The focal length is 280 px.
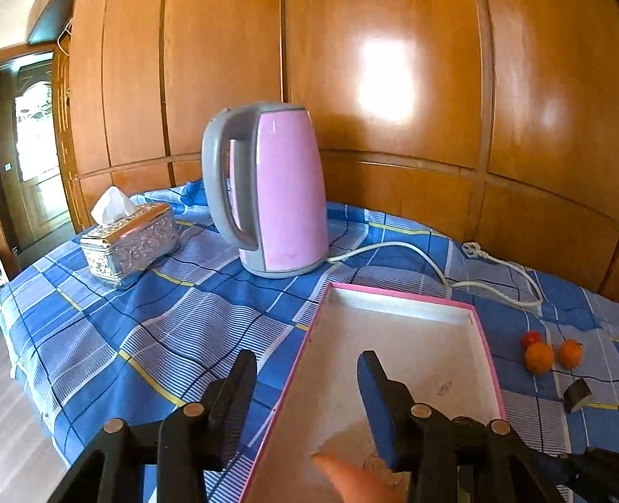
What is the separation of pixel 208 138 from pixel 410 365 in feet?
1.03

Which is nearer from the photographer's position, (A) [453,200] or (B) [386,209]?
(A) [453,200]

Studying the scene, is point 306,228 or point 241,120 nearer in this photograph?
point 241,120

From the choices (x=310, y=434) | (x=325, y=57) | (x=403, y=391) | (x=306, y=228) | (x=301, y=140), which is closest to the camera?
(x=403, y=391)

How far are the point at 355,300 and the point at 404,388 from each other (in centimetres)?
23.9

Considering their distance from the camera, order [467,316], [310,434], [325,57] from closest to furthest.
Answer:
1. [310,434]
2. [467,316]
3. [325,57]

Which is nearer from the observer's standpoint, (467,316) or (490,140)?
(467,316)

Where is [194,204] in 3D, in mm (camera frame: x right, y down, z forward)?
(-294, -126, 669)

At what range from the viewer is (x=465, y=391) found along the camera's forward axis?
210mm

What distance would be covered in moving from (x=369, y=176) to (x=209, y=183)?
0.32m

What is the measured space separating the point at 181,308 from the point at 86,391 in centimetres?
17.0

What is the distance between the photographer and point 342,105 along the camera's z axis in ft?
1.52

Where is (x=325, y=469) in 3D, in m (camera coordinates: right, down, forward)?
(0.012, 0.150, 0.148)

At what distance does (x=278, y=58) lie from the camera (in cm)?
45.9

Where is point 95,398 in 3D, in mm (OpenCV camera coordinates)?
(-224, 144, 192)

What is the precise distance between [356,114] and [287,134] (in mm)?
211

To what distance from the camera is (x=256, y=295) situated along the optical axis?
0.36 m

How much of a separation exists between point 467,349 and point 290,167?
29.9 centimetres

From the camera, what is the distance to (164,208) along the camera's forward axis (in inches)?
18.14

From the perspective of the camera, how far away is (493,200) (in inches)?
16.62

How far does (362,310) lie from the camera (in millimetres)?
319

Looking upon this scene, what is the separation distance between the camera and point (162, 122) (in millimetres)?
626

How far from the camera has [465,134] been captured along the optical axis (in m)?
0.40
